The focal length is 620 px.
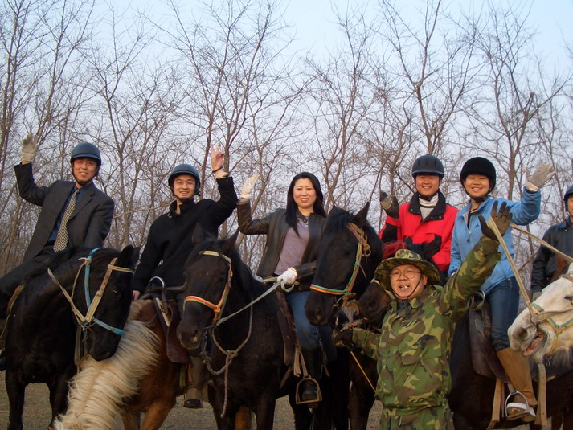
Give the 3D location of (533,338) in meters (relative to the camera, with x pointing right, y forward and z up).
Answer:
(1.83, 4.65, -0.92)

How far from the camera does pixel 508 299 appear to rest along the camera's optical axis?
538cm

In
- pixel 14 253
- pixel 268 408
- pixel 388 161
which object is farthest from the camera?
pixel 14 253

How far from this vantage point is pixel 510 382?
5176 millimetres

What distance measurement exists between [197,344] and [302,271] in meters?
1.26

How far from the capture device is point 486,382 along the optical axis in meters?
5.30

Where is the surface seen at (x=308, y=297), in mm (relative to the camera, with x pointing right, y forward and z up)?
(183, 5256, -703)

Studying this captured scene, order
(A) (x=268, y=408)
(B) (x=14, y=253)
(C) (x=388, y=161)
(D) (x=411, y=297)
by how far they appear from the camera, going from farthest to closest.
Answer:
(B) (x=14, y=253), (C) (x=388, y=161), (A) (x=268, y=408), (D) (x=411, y=297)

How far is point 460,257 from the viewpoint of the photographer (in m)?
5.67

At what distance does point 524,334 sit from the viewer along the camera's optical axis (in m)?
4.67

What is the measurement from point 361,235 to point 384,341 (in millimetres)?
1125

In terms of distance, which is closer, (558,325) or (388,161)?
(558,325)

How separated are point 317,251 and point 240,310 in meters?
0.86

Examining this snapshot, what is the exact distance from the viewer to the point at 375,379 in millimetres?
5427

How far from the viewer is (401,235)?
20.2 ft

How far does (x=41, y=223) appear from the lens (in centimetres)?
662

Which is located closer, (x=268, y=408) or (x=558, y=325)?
(x=558, y=325)

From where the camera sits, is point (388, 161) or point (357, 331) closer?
point (357, 331)

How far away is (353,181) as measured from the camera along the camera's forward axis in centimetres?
1488

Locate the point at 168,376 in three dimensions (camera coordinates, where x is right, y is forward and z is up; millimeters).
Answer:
(-1198, 6218, -1638)

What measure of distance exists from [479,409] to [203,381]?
8.40ft

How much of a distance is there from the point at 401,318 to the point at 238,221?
255 centimetres

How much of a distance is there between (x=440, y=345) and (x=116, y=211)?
11.2 meters
